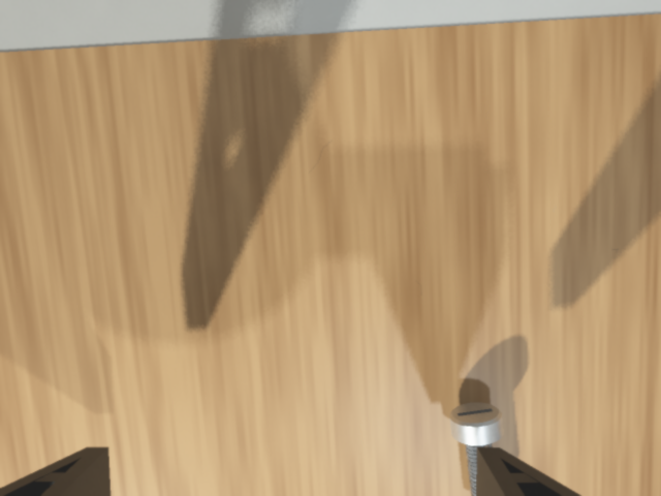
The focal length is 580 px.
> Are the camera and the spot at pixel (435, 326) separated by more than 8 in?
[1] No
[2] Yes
[1] No
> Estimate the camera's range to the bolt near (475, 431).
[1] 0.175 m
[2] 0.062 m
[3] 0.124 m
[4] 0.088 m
[3] 0.124 m
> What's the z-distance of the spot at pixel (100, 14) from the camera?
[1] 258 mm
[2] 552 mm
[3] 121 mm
[3] 121 mm
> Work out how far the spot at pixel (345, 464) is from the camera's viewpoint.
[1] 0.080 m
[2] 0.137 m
[2] 0.137 m
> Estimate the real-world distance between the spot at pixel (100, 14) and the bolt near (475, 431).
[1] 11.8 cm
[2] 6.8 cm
[1] 11.8 cm
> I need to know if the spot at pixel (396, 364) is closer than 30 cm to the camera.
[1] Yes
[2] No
[1] Yes
